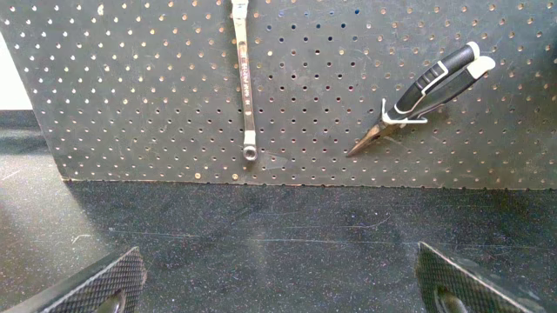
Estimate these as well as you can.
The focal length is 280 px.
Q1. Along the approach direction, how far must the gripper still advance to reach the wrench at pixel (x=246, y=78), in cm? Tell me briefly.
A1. Approximately 25.3cm.

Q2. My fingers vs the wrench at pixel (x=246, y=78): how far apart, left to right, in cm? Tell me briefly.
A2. Maybe 4.6cm to the left.

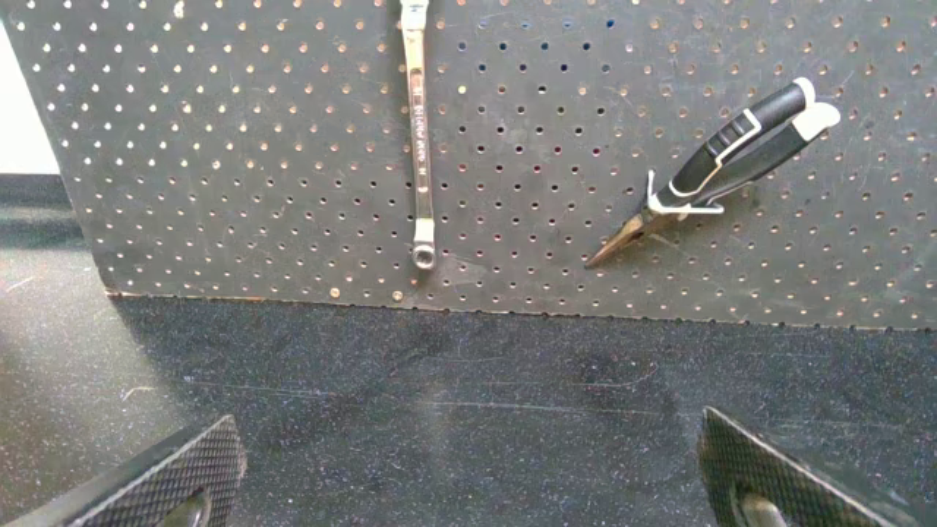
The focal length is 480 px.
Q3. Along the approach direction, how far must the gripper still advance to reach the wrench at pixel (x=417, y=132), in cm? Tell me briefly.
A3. Approximately 25.0cm.

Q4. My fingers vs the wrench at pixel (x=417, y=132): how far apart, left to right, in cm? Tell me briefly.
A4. Maybe 4.3cm to the left.

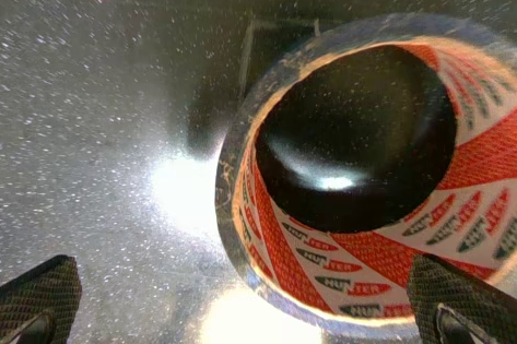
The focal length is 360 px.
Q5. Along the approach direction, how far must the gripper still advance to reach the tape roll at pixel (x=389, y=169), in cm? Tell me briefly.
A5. Approximately 4.8cm.

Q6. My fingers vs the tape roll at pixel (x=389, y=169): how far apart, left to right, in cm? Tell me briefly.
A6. Maybe 5.6cm to the right.

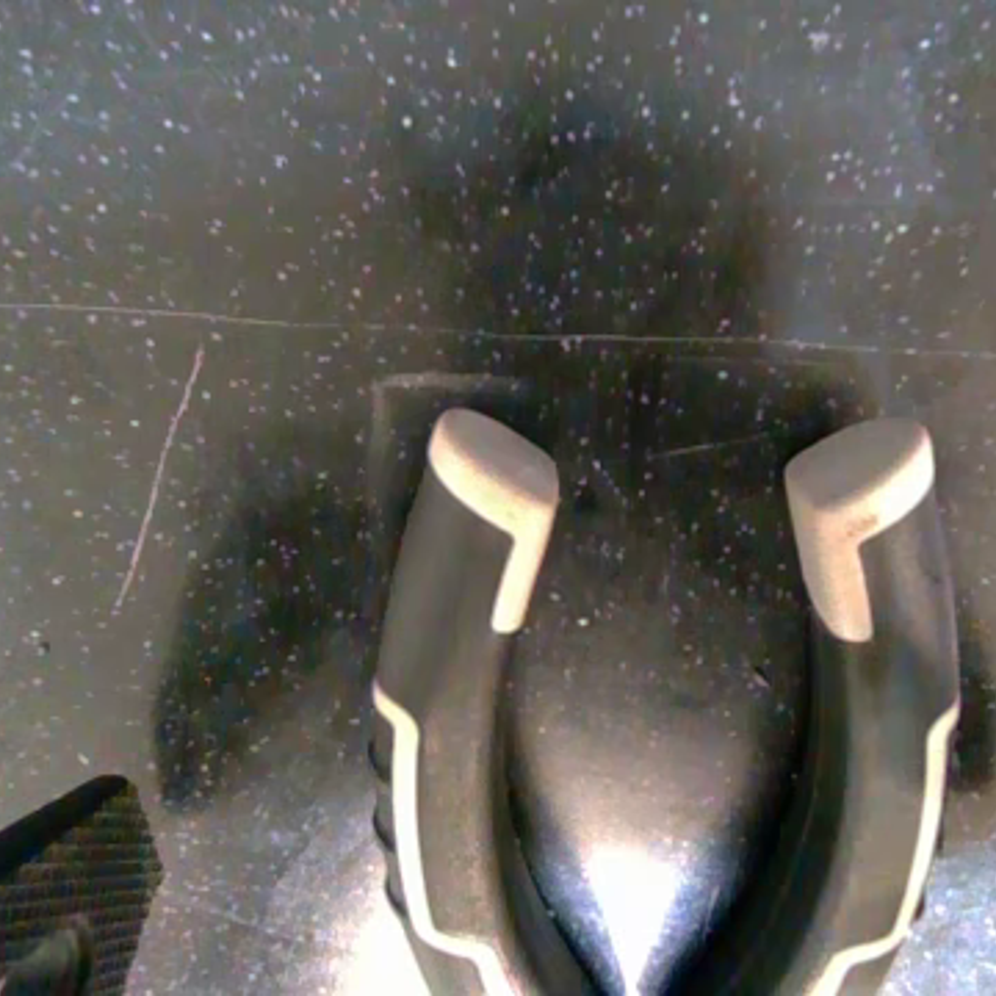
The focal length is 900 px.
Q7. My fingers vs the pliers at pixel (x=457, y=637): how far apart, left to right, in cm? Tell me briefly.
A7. Maybe 0.9cm to the left.

